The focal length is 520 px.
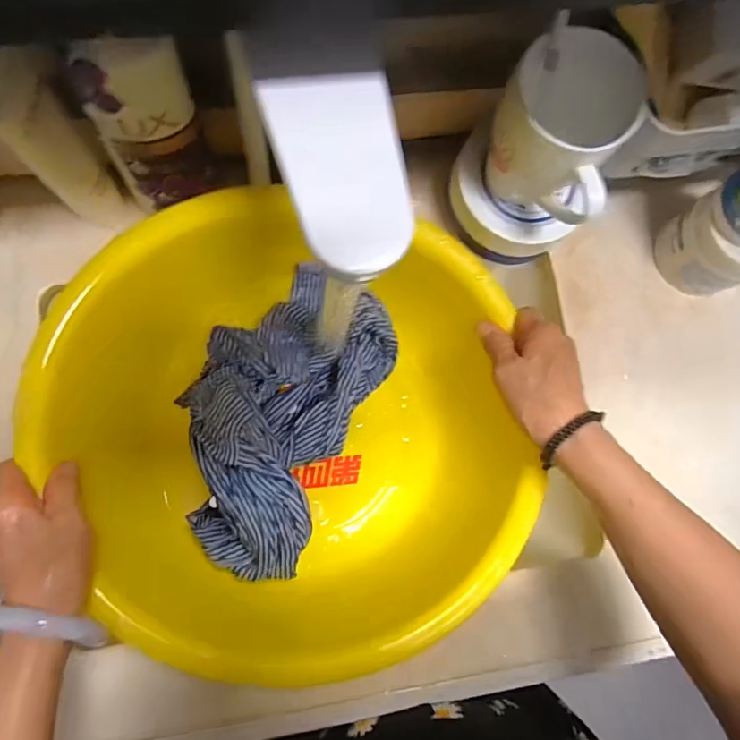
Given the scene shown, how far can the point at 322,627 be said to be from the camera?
40.7cm

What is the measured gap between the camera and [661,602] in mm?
310

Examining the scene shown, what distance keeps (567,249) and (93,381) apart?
42.8 cm

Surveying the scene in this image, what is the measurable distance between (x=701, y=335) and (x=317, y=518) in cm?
39.1

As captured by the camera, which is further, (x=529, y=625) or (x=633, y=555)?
(x=529, y=625)

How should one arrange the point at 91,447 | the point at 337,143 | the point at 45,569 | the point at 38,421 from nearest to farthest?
the point at 337,143, the point at 45,569, the point at 38,421, the point at 91,447

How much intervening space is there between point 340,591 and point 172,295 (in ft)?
0.943

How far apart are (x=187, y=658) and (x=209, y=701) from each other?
73 millimetres

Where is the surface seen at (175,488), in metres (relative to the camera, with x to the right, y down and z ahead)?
(-0.175, 0.107, 0.452)

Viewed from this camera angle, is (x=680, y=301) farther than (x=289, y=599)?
Yes

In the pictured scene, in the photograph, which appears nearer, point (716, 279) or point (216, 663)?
point (216, 663)

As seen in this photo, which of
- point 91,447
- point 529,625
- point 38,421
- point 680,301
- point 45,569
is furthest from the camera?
point 680,301

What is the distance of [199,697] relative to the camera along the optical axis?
401mm

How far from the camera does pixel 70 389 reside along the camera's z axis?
0.374 m

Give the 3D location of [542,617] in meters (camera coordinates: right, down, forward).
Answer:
(0.147, 0.212, 0.436)

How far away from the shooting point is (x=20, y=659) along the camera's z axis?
10.84 inches

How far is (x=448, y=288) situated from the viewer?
433 millimetres

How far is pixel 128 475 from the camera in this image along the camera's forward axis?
0.419 m

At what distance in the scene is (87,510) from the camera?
0.386m

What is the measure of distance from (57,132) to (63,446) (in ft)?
0.715

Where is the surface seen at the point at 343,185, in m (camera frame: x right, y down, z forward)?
(-0.011, -0.072, 0.206)

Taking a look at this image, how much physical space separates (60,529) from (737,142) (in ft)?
1.722

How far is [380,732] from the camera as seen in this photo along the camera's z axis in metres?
0.385
